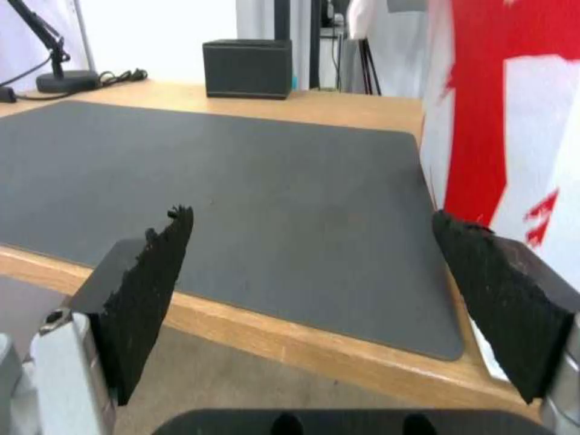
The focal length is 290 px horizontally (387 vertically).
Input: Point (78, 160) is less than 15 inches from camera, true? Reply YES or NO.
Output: NO.
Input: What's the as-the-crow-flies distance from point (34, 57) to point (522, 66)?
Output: 54.0 inches.
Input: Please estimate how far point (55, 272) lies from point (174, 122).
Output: 14.1 inches.
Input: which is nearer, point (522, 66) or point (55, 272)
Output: Point (522, 66).
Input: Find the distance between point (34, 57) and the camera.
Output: 40.2 inches.
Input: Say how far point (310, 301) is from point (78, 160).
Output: 17.0 inches.
